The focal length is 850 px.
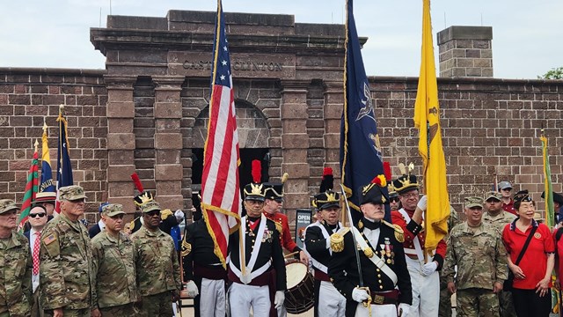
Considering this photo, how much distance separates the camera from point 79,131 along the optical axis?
664 inches

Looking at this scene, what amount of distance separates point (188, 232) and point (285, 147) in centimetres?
750

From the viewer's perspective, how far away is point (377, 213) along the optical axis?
311 inches

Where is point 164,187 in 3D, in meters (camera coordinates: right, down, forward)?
(-2.33, 0.57, 16.98)

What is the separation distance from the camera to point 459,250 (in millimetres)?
10188

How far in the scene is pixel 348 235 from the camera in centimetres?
797

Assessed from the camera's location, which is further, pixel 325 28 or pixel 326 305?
pixel 325 28

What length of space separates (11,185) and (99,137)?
1.92 meters

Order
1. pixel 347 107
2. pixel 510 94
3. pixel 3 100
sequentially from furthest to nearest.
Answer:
1. pixel 510 94
2. pixel 3 100
3. pixel 347 107

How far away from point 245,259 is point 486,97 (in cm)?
1116

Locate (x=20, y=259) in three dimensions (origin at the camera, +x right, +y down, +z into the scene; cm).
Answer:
(-250, 97, 815)

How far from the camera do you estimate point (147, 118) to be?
17.2 meters

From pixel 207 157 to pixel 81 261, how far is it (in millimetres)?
1639

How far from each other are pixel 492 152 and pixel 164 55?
767cm

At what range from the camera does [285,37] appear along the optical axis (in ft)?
57.6

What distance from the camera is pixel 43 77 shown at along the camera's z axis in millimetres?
16656

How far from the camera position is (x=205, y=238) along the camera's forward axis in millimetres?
10367

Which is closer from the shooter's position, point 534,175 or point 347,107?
point 347,107

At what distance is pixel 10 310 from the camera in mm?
8000

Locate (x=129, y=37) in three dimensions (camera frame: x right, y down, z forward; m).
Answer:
(-3.00, -2.39, 16.78)

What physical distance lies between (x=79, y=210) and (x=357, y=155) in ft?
9.61

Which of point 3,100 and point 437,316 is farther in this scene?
point 3,100

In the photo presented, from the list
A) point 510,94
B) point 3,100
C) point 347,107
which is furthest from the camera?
point 510,94
